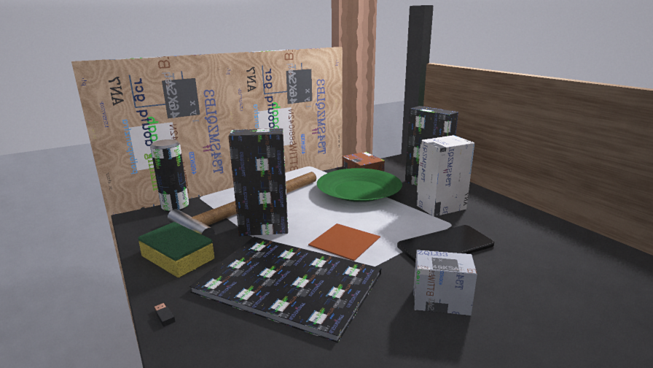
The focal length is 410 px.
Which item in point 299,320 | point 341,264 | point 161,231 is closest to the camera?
point 299,320

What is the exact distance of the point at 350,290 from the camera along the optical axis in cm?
55.3

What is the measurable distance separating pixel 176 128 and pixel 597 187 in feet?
3.25

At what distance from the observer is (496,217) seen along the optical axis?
770 mm

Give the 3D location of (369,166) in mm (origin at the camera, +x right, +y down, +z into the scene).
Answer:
(103, -42, 979)

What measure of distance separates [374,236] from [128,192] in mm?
744

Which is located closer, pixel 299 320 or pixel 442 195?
pixel 299 320

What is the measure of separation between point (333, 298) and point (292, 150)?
32.99 inches

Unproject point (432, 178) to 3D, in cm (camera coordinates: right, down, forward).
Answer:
(19.4, -1.0, 75.7)

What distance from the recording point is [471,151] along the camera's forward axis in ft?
2.48

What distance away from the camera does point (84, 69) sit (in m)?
0.97

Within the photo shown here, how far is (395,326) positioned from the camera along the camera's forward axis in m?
0.50

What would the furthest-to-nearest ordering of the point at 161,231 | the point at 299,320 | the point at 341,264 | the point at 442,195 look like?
the point at 442,195 > the point at 161,231 > the point at 341,264 > the point at 299,320

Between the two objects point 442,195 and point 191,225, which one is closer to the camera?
point 191,225

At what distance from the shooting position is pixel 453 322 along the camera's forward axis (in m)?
0.51

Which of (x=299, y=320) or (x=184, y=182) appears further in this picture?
(x=184, y=182)

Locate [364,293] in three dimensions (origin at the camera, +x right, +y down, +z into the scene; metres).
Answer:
(0.051, 0.144, 0.547)

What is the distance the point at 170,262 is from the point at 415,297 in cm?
34.9

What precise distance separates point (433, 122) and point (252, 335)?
1.830 feet

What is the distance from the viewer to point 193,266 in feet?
2.02

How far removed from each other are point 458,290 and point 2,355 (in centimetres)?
197.7

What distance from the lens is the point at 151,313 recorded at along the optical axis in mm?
531

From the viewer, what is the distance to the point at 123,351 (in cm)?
169.8
